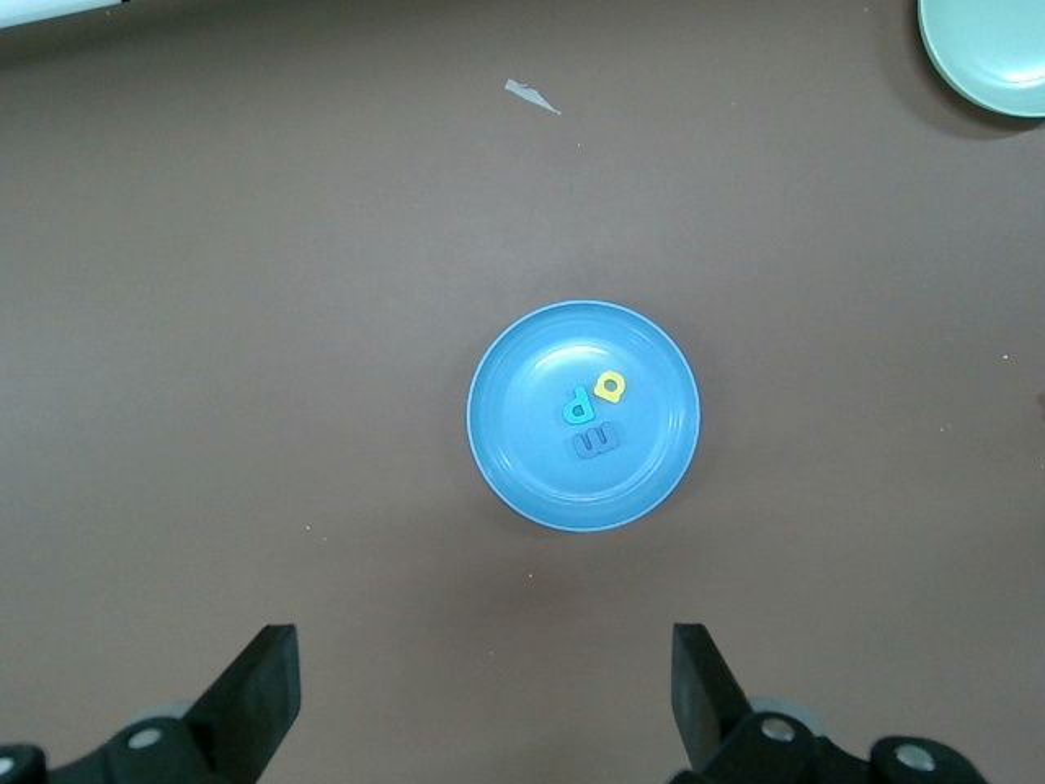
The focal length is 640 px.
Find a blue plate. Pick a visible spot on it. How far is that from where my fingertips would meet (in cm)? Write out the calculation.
Where the fingertips would meet: pixel (487, 638), depth ≈ 16.4 cm
Blue plate: pixel (582, 399), depth ≈ 54.9 cm
Ahead = object depth - fingertip depth = 54.9 - 16.4 = 38.5 cm
Right of the fingertips ≈ 5.7 cm
Down from the fingertips ≈ -6.2 cm
Total distance = √(ahead² + right² + down²) = √(38.5² + 5.7² + (-6.2)²) = 39.4 cm
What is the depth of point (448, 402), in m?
0.562
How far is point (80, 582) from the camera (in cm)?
57.7
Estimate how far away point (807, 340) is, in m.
0.555
